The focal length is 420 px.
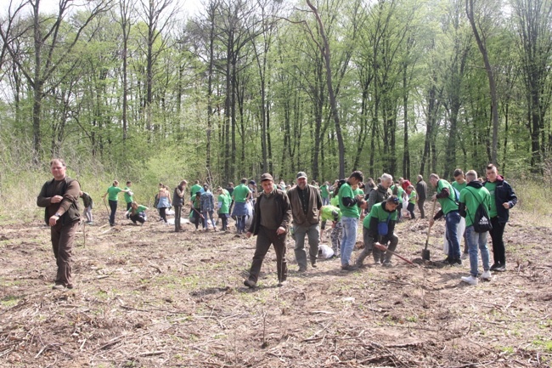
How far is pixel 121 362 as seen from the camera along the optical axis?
4152 mm

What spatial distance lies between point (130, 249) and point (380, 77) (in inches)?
1027

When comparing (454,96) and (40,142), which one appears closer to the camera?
(40,142)

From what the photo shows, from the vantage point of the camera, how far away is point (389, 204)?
7.76m

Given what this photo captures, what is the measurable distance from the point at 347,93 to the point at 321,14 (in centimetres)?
611

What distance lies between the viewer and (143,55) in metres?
33.8

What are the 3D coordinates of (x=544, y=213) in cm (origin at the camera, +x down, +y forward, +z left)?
(113, 1617, -1024)

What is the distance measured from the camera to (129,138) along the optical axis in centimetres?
2816

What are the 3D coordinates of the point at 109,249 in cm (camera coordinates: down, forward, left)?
(166, 1074, 420)

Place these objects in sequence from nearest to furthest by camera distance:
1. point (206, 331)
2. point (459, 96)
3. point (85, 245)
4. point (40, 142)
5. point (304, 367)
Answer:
point (304, 367), point (206, 331), point (85, 245), point (40, 142), point (459, 96)

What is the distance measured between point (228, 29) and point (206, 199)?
19.4 meters

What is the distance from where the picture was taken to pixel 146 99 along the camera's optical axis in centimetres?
2978

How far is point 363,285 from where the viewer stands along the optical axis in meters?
6.85

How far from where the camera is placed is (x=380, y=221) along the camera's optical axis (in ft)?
26.4

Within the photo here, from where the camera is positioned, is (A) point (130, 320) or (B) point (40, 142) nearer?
(A) point (130, 320)

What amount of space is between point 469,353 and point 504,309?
169cm

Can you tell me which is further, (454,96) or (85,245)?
(454,96)

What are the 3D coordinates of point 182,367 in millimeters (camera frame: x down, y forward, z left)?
(1749, 4047, 895)

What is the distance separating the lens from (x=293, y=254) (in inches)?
397

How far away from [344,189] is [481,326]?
3.51 m

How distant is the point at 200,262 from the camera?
9.11 metres

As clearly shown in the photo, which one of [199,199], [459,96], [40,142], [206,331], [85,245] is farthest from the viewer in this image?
[459,96]

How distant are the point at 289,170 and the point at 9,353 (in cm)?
3622
